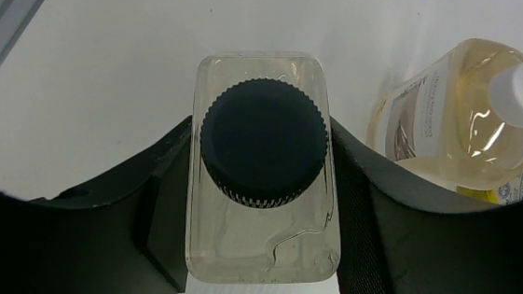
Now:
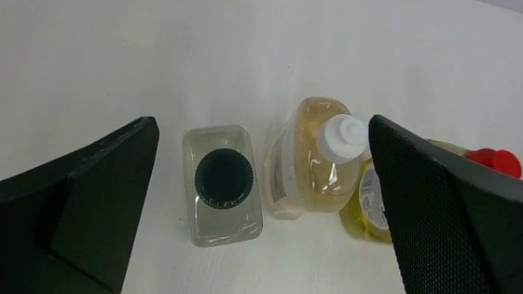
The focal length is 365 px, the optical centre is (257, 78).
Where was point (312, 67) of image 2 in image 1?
[446, 18]
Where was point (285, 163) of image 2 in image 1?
[423, 117]
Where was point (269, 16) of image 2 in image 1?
out of view
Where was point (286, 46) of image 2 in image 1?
out of view
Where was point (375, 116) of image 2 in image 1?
on the gripper
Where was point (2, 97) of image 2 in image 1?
[106, 2]
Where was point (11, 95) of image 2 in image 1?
[115, 1]
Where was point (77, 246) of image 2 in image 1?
on the gripper
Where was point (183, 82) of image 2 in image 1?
[292, 13]
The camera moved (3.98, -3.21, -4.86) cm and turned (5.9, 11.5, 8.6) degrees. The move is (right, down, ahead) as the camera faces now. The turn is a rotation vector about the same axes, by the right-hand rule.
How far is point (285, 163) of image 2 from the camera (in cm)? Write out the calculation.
Same point in image 1: (423, 117)
Lens distortion: small
Corrected for the turn = (423, 117) rotated by (-5.9, -11.5, -8.6) degrees = (349, 133)
Parallax in x = 349 - 285 = 64 px
Pixels from centre = 349 - 257 = 92 px
Depth = (focal length × move right - pixels from centre × move ahead) / parallax = (365 × 3.98 - 92 × (-4.86)) / 64 = (1452.7 - (-447.12)) / 64 = 1899.82 / 64 = 29.7 cm
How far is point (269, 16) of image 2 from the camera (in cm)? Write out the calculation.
Same point in image 1: out of view, so can't triangulate
Depth by eye ≈ 48.5 cm
